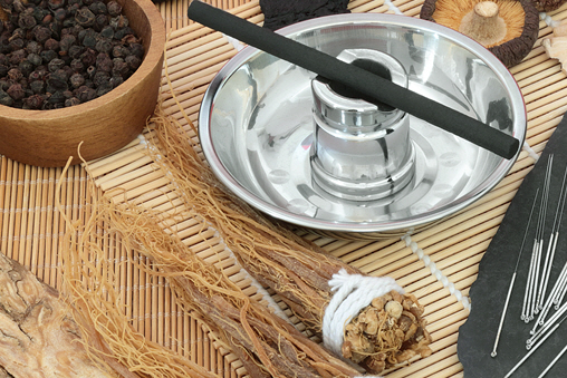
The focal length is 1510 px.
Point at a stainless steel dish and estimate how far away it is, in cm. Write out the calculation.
Position in the image: (356, 134)
Endpoints: (202, 143), (525, 116)
Size in the image = √((525 - 202)² + (143 - 116)²) = 324 px
True size ≈ 12.7 cm
Distance from the camera = focal length · true size / size in the image = 1510 · 12.7 / 324 = 59.2 cm
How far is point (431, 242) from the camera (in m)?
0.59
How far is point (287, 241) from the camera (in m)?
0.55
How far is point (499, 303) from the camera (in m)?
0.56
